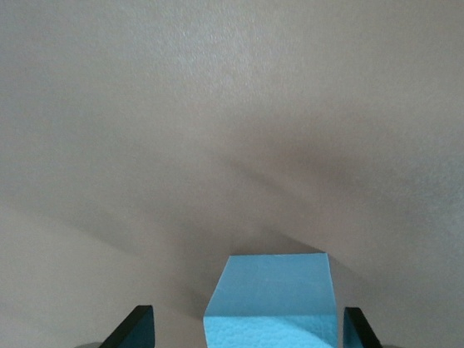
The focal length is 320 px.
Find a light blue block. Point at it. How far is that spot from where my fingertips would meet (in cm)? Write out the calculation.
Where the fingertips would meet: pixel (248, 325), depth ≈ 16.4 cm
Light blue block: pixel (270, 324), depth ≈ 14.0 cm
Forward = object depth − fingertip depth = 14.0 − 16.4 = -2.4 cm
Right of the fingertips ≈ 1.1 cm
Down from the fingertips ≈ -1.0 cm
Total distance = √(forward² + right² + down²) = √((-2.4)² + 1.1² + (-1.0)²) = 2.8 cm
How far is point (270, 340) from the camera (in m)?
0.142
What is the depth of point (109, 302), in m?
0.216
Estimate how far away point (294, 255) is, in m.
0.193
